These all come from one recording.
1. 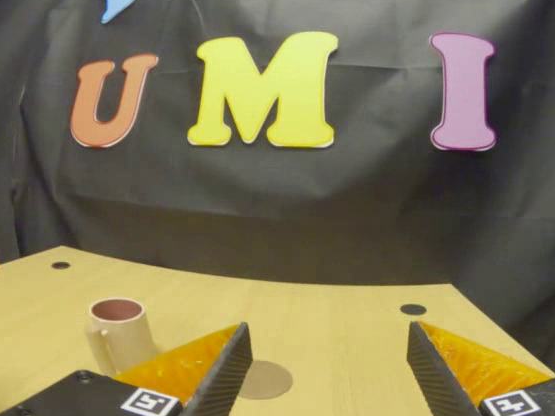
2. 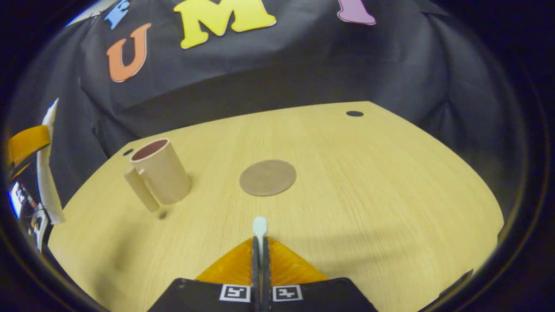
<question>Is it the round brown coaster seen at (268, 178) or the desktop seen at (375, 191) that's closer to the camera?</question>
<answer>The desktop</answer>
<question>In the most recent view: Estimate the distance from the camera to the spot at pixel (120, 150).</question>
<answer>590 mm</answer>
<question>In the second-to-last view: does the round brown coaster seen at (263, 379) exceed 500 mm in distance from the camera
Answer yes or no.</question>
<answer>No</answer>
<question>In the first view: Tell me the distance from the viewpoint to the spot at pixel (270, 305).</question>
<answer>615 mm</answer>
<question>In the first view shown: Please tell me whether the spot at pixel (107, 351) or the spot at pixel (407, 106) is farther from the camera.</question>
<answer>The spot at pixel (407, 106)</answer>
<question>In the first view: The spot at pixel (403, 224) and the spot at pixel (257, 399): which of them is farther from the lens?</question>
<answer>The spot at pixel (403, 224)</answer>
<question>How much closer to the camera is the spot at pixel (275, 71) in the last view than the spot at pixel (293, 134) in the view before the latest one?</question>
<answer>164 mm</answer>
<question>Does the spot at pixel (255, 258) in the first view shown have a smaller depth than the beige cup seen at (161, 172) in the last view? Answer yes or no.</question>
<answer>No</answer>
